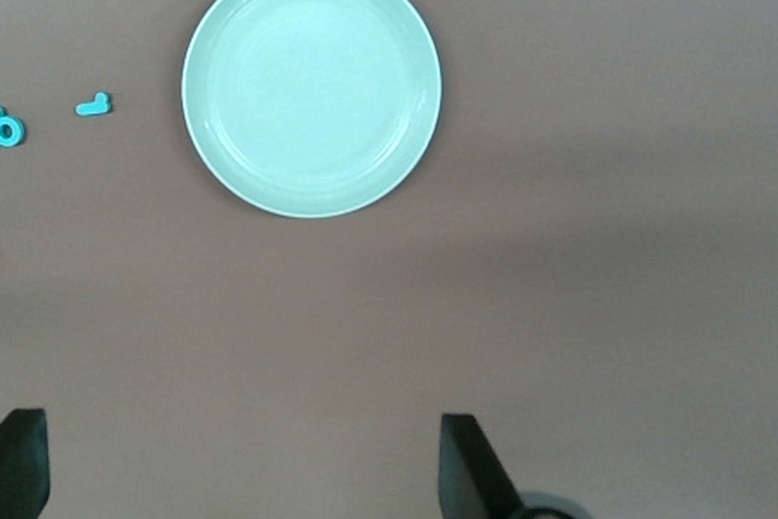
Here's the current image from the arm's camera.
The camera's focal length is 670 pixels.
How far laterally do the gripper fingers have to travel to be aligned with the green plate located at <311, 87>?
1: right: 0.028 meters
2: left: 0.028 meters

1

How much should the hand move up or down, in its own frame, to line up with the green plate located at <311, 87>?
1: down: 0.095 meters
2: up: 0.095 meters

2

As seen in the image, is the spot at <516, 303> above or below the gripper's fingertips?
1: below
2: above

2

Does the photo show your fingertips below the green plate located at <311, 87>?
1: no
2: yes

2

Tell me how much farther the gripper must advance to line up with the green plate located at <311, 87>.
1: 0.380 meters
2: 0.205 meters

1

